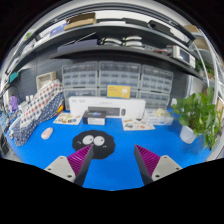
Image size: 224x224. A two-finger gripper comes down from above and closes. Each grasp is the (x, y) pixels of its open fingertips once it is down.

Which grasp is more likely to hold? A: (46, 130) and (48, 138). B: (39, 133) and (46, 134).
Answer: A

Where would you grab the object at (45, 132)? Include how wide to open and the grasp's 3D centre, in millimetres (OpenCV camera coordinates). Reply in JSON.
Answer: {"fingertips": [[41, 136], [52, 134]], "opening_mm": 88, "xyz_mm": [-385, 142, 391]}

